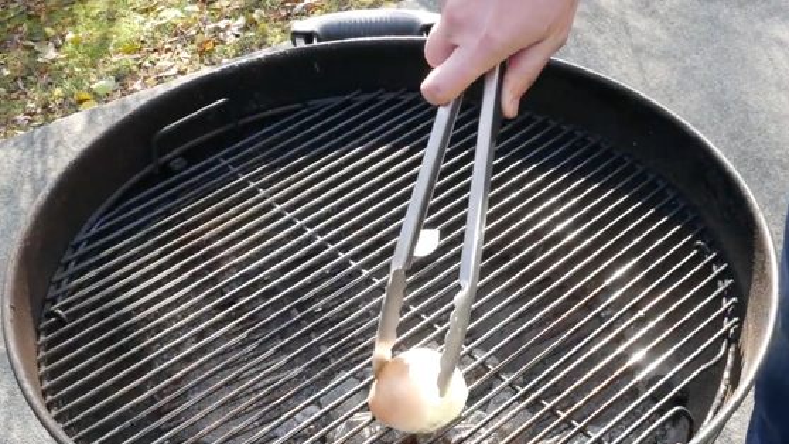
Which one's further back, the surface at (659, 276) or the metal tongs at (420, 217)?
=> the surface at (659, 276)
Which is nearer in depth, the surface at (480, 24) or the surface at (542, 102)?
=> the surface at (480, 24)
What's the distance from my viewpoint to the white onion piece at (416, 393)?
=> 1.15 m
